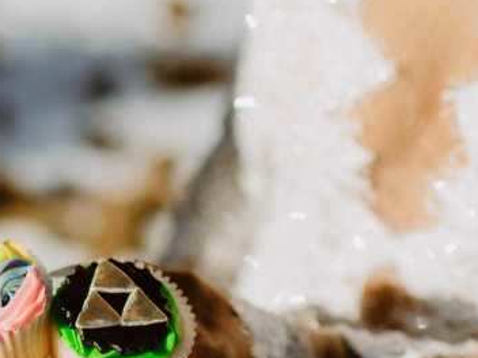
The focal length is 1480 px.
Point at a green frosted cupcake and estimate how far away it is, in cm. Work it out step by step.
Pixel: (121, 324)
Edges: (50, 315), (194, 334)
Apparent span = √((194 − 50)² + (334 − 315)²) = 145 px
Actual span ≈ 6.4 cm
Distance from the camera = focal length × actual span ÷ apparent span = 1480 × 6.4 ÷ 145 = 65.3 cm
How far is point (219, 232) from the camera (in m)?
0.907
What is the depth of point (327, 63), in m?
0.782
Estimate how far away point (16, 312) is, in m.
0.635
